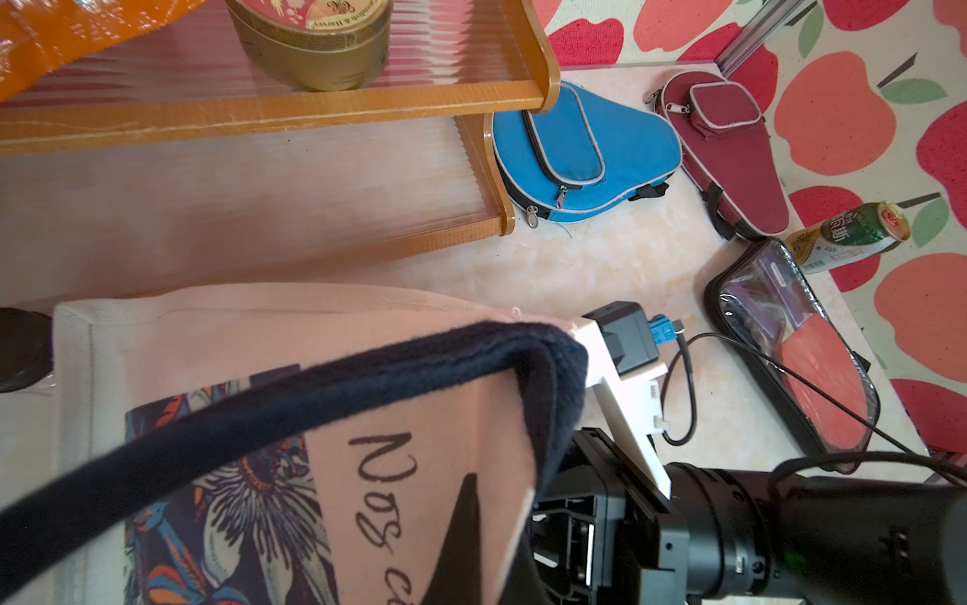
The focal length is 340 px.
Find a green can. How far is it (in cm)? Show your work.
Position in the image: (854, 236)
Endpoints: (839, 214), (858, 260)
Size in the image = sqrt((858 - 839)**2 + (260 - 214)**2) = 50 px
Actual size ~ 6.3 cm
Distance from the camera = focal length * actual size / size in the image = 340 * 6.3 / 50 = 42.8 cm
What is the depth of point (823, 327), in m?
0.47
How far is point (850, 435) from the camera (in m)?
0.43
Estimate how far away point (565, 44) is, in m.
0.51
